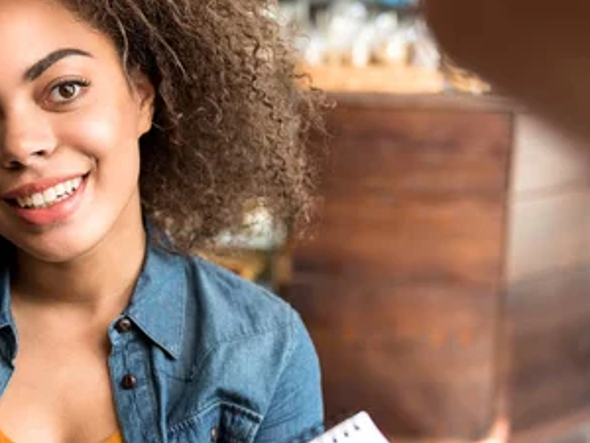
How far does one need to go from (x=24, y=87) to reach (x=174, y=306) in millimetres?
322

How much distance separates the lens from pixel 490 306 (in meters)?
3.27

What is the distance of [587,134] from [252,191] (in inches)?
44.0

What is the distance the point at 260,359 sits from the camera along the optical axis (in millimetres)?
1225

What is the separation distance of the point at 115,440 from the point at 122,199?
0.89 feet

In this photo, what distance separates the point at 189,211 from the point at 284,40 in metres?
0.29

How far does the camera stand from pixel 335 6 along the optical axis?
4.95 m

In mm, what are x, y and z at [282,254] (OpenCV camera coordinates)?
(-42, 107, 3357)

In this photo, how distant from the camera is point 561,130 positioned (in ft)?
1.21

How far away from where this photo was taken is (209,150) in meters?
1.38

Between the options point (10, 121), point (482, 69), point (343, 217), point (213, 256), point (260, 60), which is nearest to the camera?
point (482, 69)

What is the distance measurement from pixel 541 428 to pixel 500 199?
85 cm

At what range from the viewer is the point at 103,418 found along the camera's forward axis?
3.88 ft

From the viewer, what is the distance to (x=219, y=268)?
1353mm

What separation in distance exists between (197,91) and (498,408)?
235 cm

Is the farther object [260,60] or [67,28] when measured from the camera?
[260,60]

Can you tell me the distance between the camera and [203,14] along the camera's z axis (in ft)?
4.16

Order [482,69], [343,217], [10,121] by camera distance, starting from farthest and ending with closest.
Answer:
1. [343,217]
2. [10,121]
3. [482,69]

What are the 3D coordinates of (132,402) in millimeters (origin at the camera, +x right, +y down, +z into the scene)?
(-185, 206, 1179)

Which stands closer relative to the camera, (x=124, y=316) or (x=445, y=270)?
(x=124, y=316)

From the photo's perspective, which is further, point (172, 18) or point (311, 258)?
point (311, 258)

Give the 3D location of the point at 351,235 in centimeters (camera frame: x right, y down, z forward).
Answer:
(17, 4, 325)

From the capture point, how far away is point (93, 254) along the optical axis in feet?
4.01
